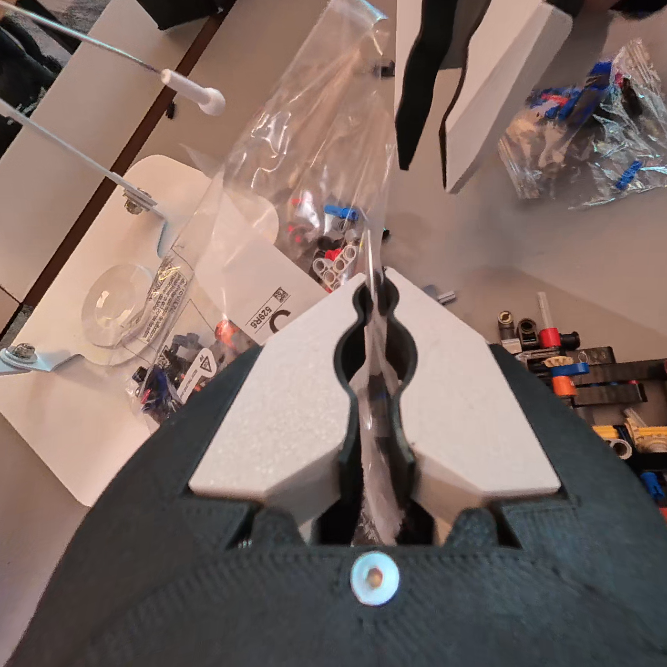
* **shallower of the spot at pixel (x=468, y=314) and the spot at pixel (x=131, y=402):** The spot at pixel (x=468, y=314)
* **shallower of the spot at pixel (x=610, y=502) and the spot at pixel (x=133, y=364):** The spot at pixel (x=610, y=502)
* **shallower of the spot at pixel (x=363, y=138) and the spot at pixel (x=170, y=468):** The spot at pixel (x=170, y=468)
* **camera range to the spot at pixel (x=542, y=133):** 199mm
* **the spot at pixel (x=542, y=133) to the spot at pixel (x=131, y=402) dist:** 302mm
